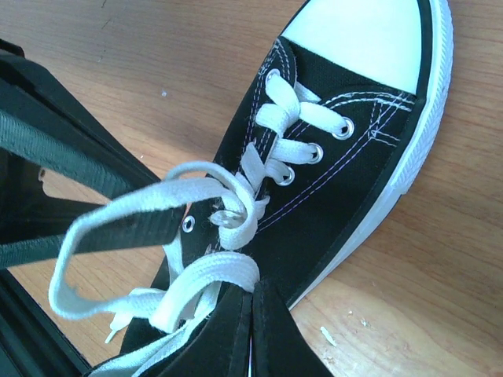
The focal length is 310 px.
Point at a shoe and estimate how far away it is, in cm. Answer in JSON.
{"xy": [328, 137], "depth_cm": 13.2}
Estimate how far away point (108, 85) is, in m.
0.26
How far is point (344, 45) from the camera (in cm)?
12.9
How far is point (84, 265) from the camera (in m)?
0.24
